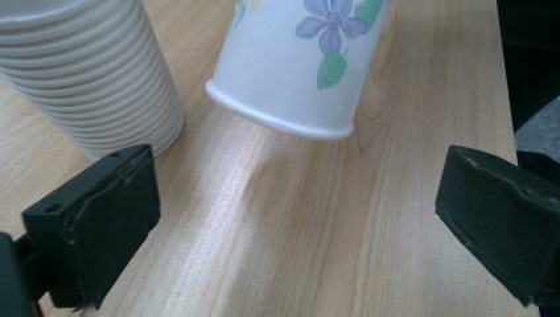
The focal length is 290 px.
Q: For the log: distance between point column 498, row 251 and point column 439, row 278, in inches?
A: approx. 3.9 inches
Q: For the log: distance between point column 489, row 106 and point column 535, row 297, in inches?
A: approx. 7.9 inches
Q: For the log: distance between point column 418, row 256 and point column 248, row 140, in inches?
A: approx. 4.8 inches
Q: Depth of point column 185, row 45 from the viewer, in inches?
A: approx. 9.7 inches
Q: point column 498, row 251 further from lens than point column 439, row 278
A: no
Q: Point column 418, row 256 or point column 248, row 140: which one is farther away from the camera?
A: point column 248, row 140
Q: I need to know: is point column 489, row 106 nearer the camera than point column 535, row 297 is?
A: no
